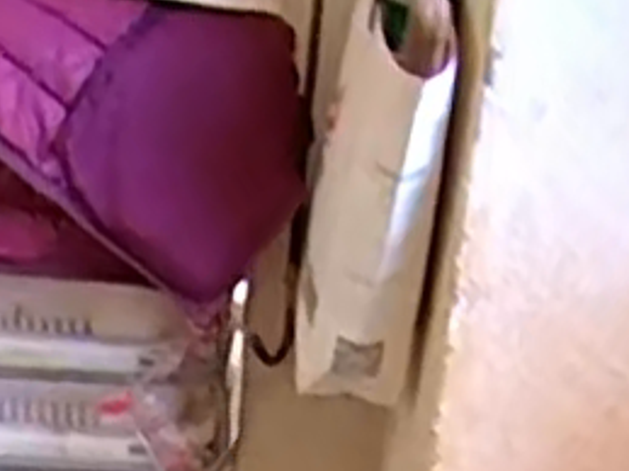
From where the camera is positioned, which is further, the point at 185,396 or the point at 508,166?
the point at 185,396

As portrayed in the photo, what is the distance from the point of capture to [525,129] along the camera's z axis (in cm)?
92.5

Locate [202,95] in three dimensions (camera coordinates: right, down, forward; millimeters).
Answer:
(-83, -103, 1054)

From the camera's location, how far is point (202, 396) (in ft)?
3.984

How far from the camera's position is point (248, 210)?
1.066 metres

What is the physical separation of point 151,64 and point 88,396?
28.4 centimetres

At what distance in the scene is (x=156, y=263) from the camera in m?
1.014

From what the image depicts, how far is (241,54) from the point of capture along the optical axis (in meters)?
1.089

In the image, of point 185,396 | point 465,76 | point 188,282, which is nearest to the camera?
point 465,76

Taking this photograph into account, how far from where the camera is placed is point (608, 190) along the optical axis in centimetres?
93.6

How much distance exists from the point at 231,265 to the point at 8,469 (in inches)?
11.15

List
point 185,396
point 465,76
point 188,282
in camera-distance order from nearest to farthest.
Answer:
point 465,76 → point 188,282 → point 185,396

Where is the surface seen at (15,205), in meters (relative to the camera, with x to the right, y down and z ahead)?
(-0.221, -0.023, 1.042)

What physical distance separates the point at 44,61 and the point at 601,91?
383 mm

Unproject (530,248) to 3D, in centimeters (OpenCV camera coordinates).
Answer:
(13.8, 0.9, 91.4)

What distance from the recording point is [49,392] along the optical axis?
3.730ft

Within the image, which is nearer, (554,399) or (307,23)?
(554,399)

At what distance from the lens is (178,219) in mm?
1013

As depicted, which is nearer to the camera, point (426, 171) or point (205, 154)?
point (426, 171)

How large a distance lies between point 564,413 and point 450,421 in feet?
0.254

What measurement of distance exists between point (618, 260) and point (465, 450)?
161mm

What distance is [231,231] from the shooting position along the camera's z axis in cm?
105.3

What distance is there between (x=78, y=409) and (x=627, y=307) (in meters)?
0.458
